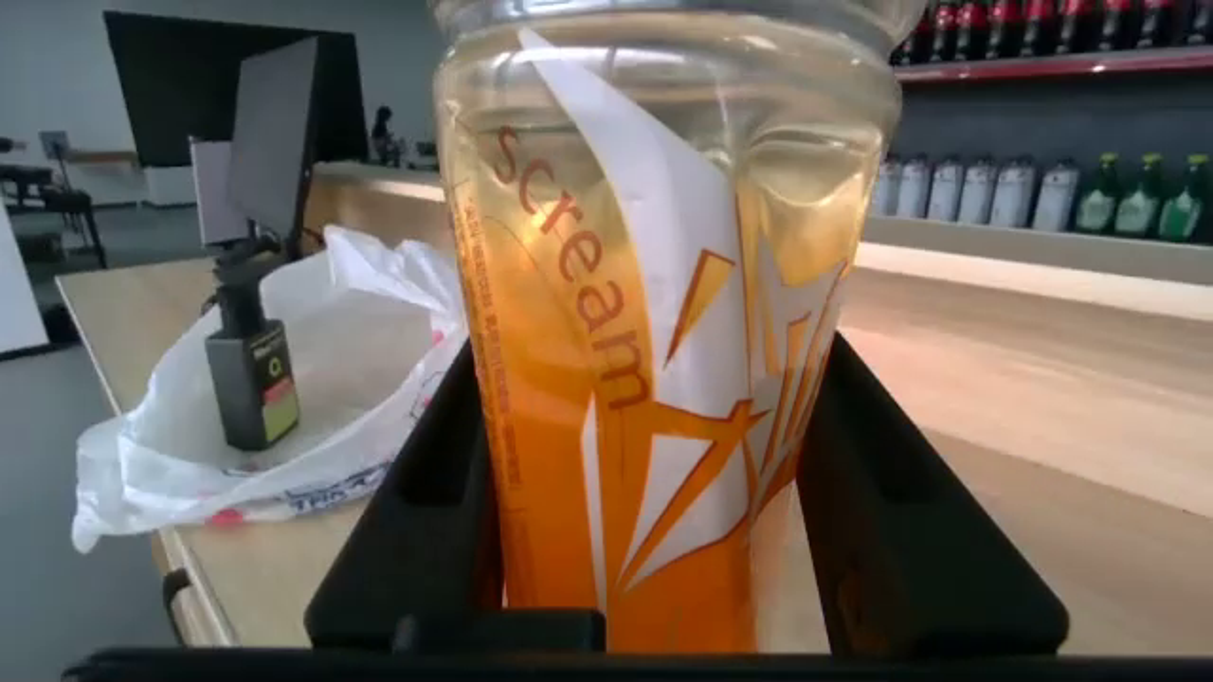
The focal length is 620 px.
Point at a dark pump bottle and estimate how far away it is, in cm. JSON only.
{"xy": [247, 347], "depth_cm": 47.6}
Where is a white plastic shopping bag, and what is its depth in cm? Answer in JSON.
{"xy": [326, 296], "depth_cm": 58.7}
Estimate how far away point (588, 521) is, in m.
0.084
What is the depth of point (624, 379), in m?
0.077
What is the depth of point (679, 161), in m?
0.069
